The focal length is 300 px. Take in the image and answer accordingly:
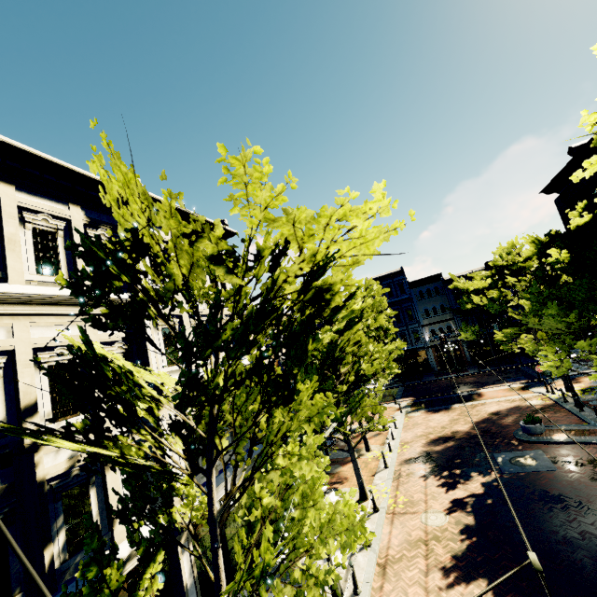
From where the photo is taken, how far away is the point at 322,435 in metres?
7.51

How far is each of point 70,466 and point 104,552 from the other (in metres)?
3.67

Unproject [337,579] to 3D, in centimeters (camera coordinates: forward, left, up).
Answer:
(559, -73, -527)

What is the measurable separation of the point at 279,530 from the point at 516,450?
1436 centimetres

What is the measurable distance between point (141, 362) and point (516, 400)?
81.4 feet

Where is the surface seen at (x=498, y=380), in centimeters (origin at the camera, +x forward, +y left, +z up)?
(2822, -1892, -772)

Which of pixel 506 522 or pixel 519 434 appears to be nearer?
pixel 506 522

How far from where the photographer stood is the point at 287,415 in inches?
275

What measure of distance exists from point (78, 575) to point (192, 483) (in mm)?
4016

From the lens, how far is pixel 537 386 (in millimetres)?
23500

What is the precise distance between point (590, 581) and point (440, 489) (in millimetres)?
5829

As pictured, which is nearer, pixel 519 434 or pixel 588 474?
pixel 588 474

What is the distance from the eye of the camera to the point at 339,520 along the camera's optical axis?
5.82 meters

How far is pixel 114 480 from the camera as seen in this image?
7.90 metres

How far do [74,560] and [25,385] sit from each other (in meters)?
4.12

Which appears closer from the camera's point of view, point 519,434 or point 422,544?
point 422,544

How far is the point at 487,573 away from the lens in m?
8.66

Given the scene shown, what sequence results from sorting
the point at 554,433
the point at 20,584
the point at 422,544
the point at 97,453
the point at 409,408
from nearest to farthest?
the point at 97,453, the point at 20,584, the point at 422,544, the point at 554,433, the point at 409,408

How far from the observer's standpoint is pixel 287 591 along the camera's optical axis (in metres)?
5.59

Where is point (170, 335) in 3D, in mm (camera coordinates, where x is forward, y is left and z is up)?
(10852, 4663, -1339)

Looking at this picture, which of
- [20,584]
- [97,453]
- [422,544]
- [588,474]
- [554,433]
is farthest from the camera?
[554,433]

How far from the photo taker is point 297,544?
607 centimetres

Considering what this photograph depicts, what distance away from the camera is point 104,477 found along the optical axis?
307 inches
